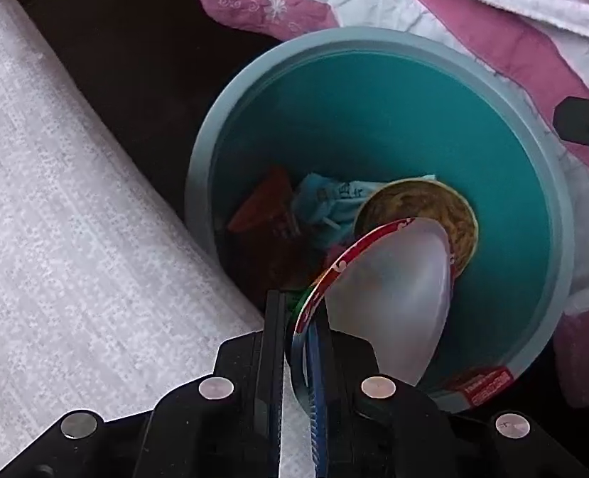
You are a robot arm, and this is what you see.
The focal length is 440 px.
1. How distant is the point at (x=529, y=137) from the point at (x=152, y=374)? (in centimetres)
26.0 cm
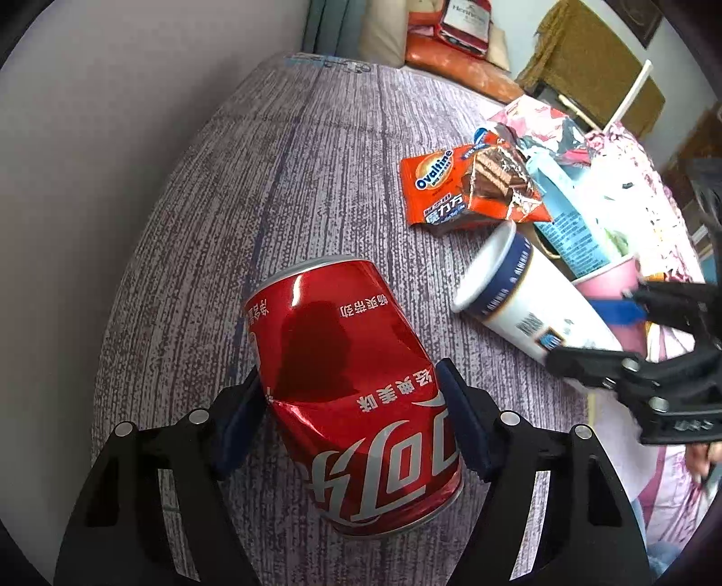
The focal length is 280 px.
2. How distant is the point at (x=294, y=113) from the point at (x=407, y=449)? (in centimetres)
28.9 cm
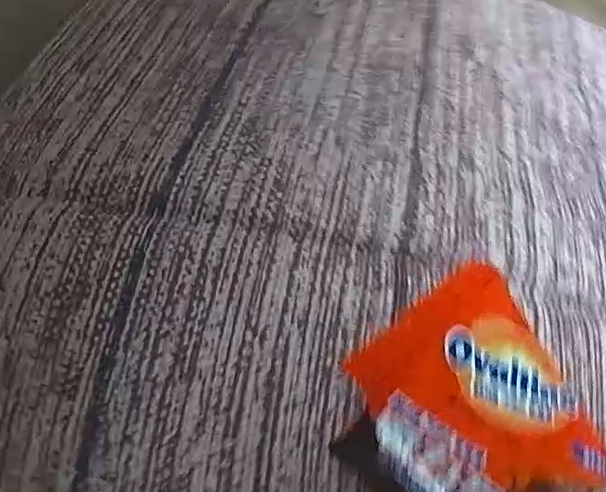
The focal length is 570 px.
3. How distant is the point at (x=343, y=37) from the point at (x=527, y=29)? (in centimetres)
11.7 cm
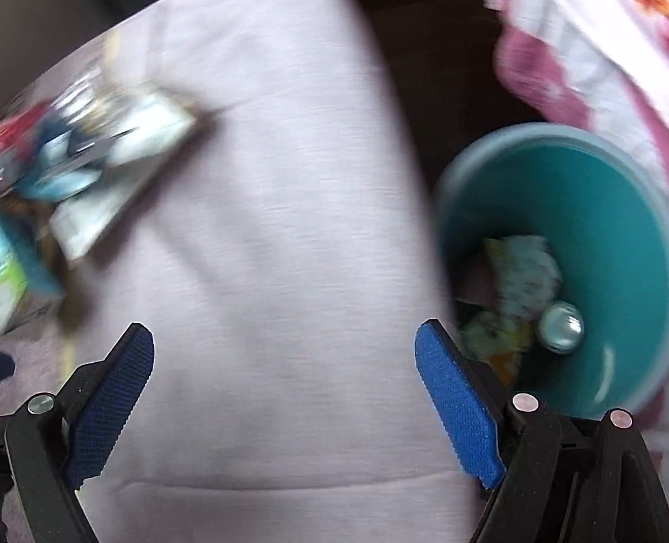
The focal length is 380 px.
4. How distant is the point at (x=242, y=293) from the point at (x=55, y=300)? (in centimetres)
14.1 cm
